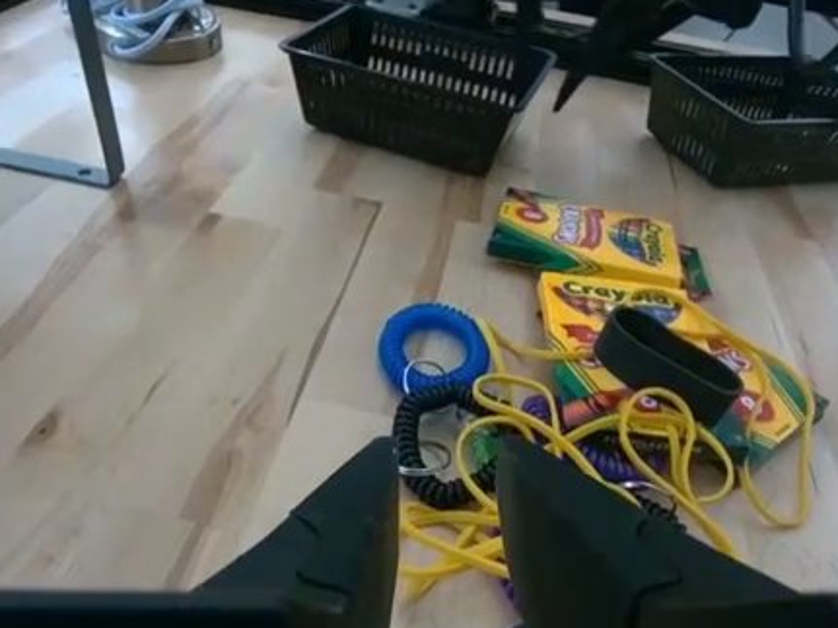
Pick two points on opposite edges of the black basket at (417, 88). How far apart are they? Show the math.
Actual span ≈ 14.5 cm
Edges: (292, 61), (519, 114)
Apparent span = √((519 - 292)² + (114 - 61)²) = 233 px
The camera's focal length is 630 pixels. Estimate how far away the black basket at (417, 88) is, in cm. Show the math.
Depth = focal length × actual span / apparent span = 630 × 14.5 / 233 = 39.2 cm
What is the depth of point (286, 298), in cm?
29.6
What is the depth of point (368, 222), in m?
0.35
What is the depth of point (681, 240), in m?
0.37
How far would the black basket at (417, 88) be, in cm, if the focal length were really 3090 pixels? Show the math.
Depth = focal length × actual span / apparent span = 3090 × 14.5 / 233 = 192.3 cm
